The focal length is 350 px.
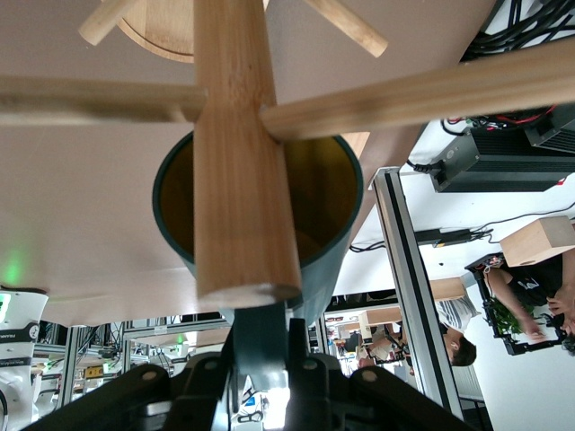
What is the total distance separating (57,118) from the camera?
2.96 inches

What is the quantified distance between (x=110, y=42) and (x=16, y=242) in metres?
0.59

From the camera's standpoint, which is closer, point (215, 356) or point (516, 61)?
point (516, 61)

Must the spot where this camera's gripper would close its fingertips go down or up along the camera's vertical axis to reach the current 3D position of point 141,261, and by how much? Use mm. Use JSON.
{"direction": "down", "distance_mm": 50}

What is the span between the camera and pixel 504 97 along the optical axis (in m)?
0.06

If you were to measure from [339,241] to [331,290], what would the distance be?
5.1cm

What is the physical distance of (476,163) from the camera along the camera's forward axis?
1.789 ft

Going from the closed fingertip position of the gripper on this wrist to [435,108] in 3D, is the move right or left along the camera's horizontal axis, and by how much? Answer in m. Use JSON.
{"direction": "right", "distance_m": 0.039}

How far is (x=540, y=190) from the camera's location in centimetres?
67.4

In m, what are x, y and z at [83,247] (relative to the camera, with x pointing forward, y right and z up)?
(0.782, -0.469, -0.063)

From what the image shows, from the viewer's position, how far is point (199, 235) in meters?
0.08

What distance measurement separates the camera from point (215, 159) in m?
0.09

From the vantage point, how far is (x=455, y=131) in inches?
22.10

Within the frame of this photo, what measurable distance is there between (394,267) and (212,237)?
531 millimetres

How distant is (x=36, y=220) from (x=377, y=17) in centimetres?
66.2

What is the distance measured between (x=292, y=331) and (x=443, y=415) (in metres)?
0.07

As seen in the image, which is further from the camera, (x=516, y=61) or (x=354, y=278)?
(x=354, y=278)

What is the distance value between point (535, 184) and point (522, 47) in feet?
1.11

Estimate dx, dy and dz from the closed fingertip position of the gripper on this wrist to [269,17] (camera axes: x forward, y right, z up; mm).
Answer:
(166, -9, 255)

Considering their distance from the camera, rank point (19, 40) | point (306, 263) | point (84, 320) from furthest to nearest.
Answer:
point (84, 320) → point (19, 40) → point (306, 263)

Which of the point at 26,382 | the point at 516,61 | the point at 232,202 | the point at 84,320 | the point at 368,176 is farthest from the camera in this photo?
the point at 84,320

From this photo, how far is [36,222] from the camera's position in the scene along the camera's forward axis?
0.65 metres

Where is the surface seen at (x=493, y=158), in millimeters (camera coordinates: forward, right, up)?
(540, 318, 95)

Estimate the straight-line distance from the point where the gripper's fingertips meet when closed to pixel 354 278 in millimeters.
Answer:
1314

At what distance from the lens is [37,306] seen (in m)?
1.03

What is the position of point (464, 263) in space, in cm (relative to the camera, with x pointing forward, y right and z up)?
(144.9, 72.6, -18.5)

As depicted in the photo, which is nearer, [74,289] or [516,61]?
[516,61]
